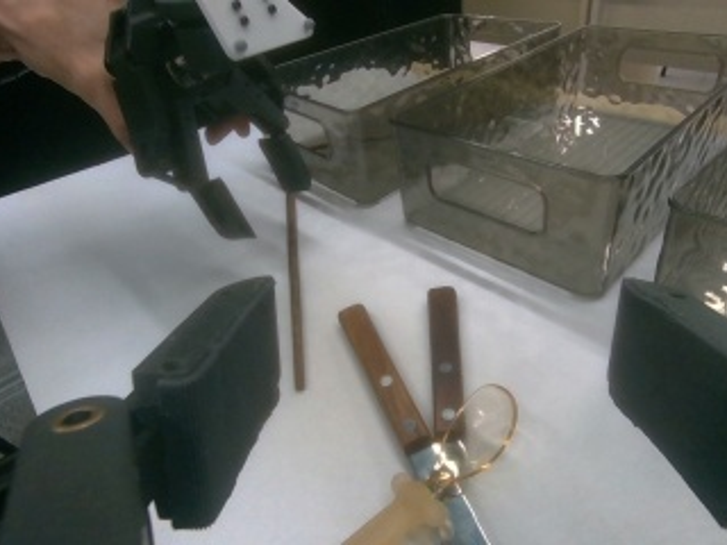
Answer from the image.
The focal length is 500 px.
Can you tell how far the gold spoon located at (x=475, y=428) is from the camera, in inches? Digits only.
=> 8.5
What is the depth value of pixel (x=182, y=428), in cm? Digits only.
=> 6.8
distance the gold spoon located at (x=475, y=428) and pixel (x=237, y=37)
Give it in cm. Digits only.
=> 21.6
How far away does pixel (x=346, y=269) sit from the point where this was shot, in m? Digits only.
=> 0.324
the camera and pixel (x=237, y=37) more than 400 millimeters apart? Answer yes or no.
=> No
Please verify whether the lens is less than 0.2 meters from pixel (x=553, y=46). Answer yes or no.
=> No
